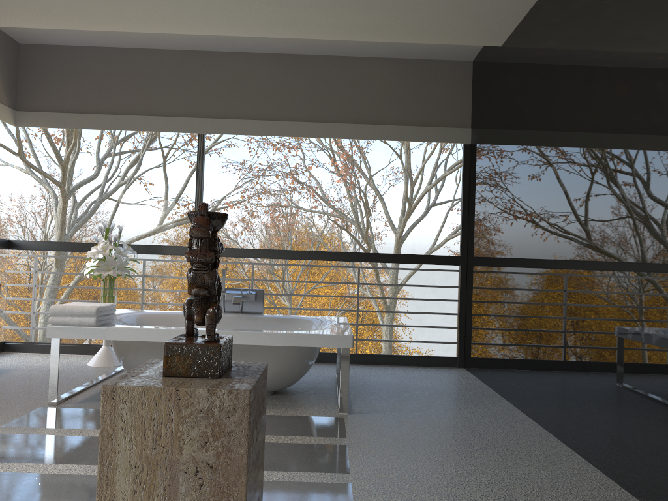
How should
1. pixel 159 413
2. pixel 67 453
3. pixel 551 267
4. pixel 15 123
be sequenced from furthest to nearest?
pixel 15 123 > pixel 551 267 > pixel 67 453 > pixel 159 413

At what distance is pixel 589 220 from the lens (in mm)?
3005

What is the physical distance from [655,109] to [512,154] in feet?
6.24

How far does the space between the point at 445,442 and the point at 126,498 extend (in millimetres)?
2359

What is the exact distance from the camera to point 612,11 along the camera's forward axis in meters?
2.84

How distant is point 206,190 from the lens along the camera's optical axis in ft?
24.5

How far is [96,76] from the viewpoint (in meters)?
5.64

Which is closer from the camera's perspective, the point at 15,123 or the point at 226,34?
the point at 226,34

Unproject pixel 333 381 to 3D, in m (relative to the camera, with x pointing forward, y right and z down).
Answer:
(4.73, -0.01, 1.12)

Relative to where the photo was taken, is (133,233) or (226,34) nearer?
(226,34)

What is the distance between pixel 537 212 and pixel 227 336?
2.90 m

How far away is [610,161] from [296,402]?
8.11ft

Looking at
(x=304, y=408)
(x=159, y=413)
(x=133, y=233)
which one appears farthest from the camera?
(x=133, y=233)

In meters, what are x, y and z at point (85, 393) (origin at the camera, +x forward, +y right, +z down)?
(4.02, -1.73, 1.03)

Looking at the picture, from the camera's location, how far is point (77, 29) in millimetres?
4682

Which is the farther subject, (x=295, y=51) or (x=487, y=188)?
(x=295, y=51)

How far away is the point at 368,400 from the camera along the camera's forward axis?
4.11 meters

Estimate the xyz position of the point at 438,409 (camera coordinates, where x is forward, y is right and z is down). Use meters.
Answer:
(3.89, 0.70, 1.11)

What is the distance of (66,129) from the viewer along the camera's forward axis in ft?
58.2

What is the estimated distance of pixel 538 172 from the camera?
3767mm

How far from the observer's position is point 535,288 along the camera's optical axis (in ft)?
12.3

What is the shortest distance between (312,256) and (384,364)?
49.6 inches

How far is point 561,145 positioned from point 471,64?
2570mm
